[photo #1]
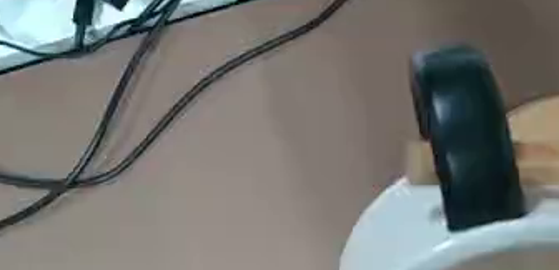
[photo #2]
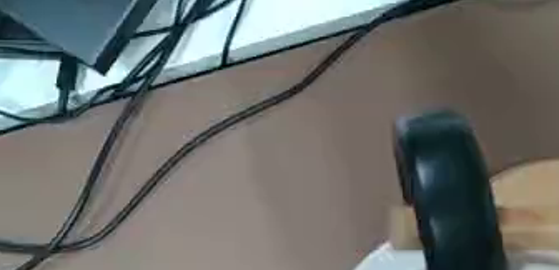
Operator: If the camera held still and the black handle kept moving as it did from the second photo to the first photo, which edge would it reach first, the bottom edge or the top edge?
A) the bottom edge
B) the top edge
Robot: B) the top edge
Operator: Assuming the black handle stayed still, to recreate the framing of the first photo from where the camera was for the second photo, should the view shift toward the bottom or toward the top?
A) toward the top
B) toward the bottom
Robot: B) toward the bottom
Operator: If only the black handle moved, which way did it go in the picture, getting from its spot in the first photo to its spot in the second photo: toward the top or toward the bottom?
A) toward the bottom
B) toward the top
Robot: A) toward the bottom
